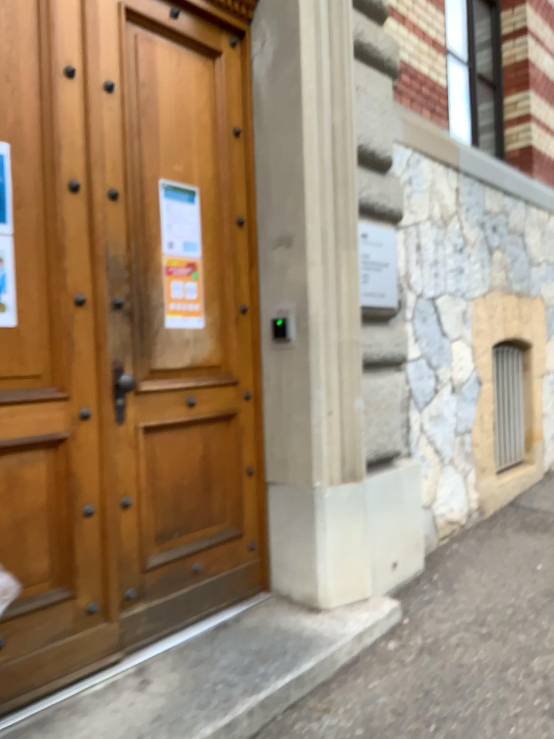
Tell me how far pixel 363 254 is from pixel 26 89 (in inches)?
64.4

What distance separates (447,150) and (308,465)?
7.73ft

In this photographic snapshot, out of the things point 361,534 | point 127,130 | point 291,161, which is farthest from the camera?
point 361,534

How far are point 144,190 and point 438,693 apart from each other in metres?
2.25

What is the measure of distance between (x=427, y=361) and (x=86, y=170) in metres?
2.28

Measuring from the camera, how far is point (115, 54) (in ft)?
7.74

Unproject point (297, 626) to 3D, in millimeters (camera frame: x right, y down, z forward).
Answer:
(91, 1124, 2643)

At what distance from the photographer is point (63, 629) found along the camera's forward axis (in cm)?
217

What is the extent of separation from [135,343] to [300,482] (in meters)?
0.97

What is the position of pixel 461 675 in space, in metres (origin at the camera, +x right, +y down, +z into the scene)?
(0.73, 1.24, 2.45)

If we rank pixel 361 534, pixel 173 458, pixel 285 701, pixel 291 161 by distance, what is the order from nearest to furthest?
pixel 285 701 < pixel 173 458 < pixel 291 161 < pixel 361 534

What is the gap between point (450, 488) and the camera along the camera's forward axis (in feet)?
13.2

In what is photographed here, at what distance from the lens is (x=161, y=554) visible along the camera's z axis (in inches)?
99.5

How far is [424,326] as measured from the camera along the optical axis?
3.71 meters

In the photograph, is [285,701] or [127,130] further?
[127,130]

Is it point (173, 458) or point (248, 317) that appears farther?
point (248, 317)

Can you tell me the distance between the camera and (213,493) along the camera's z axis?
2.77 meters

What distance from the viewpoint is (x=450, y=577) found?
3.37 m

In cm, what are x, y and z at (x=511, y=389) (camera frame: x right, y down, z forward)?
(187, 22, 495)

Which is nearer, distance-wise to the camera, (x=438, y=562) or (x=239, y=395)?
(x=239, y=395)

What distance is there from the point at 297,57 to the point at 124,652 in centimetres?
257

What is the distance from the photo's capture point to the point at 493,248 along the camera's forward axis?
4.64 metres

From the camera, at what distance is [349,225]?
2.85 metres
